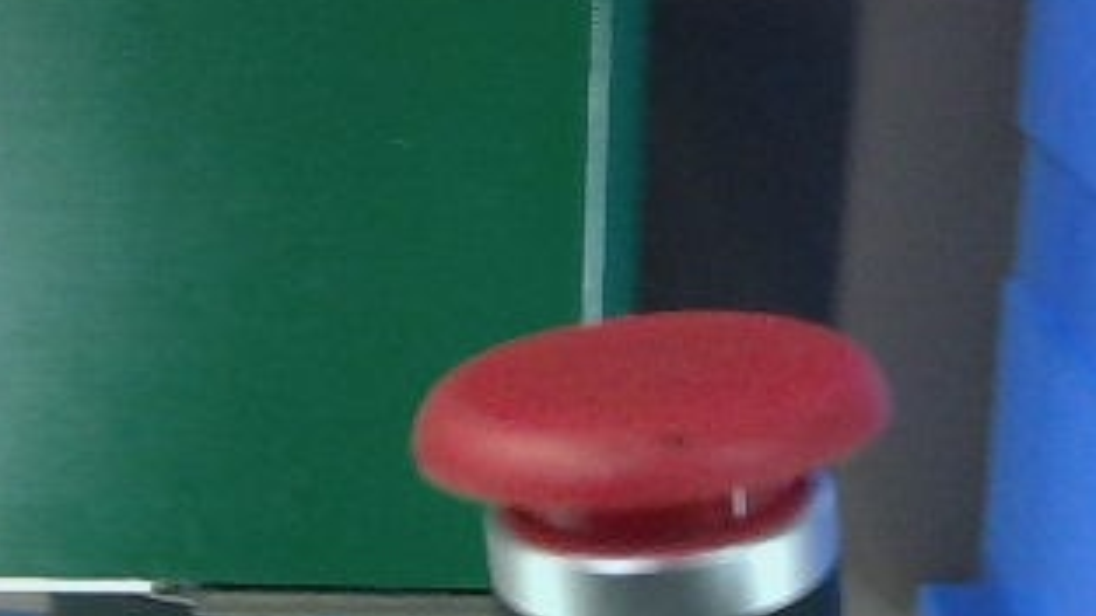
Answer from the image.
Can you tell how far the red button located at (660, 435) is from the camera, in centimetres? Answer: 13.1 cm
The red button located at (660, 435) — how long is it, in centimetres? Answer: 4.0 cm
